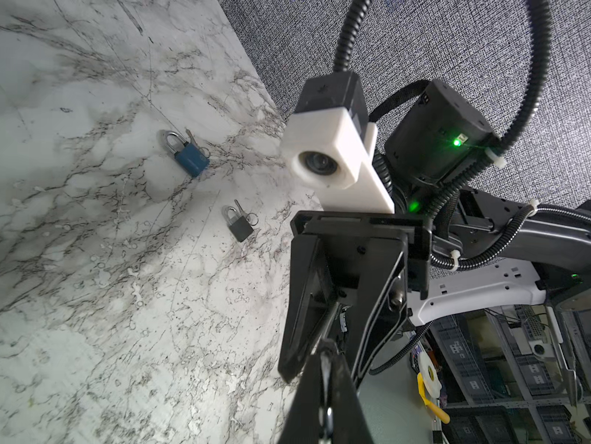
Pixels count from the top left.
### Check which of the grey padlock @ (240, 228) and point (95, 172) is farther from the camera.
The grey padlock @ (240, 228).

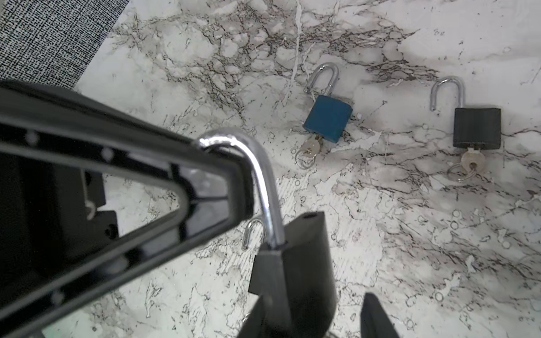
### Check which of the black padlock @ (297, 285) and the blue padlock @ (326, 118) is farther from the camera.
The blue padlock.

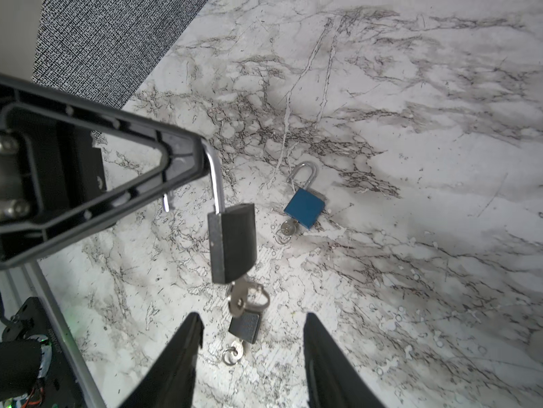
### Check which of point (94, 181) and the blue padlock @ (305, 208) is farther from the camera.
The blue padlock @ (305, 208).

